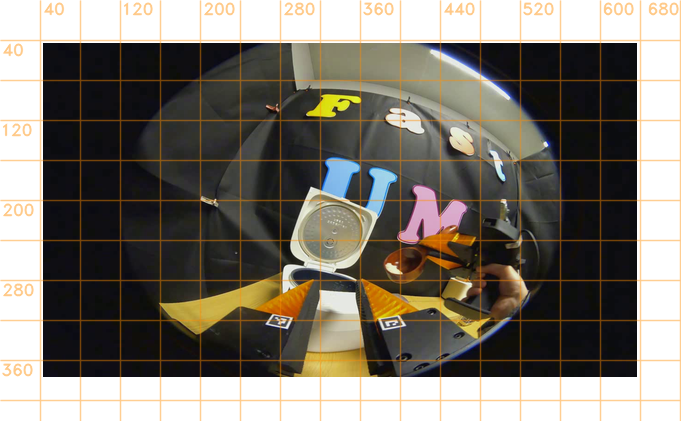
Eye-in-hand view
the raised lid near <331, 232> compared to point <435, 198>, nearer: raised lid near <331, 232>
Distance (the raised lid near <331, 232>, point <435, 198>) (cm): 53
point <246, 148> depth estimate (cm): 60
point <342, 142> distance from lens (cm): 67
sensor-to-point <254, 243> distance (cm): 65
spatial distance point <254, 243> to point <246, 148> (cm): 57
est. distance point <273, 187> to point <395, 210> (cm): 60
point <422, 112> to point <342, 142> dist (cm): 62
